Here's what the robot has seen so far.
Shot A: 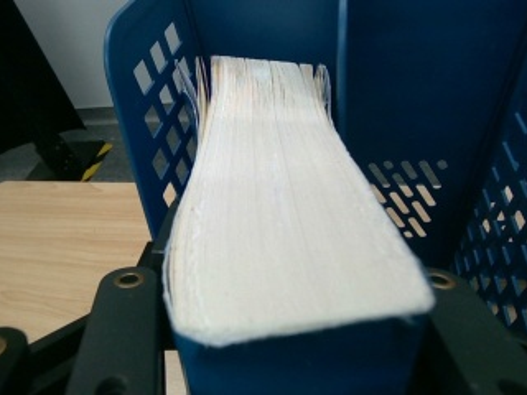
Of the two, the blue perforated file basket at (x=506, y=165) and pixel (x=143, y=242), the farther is pixel (x=143, y=242).
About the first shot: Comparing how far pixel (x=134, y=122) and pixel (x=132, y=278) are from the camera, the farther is pixel (x=134, y=122).
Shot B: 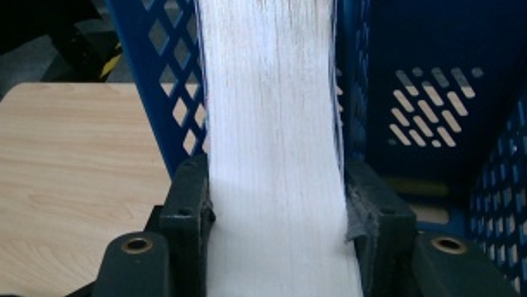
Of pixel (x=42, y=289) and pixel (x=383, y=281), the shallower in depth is pixel (x=383, y=281).
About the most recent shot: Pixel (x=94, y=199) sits 41.1 cm from the camera.
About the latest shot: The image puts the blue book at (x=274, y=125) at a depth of 9.9 cm.
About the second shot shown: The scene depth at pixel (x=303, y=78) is 10.1 cm.
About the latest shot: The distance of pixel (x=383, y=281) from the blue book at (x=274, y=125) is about 4.5 cm.
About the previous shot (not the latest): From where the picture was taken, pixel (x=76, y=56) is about 147.0 cm away.
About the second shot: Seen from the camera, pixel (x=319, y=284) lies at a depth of 8.4 cm.
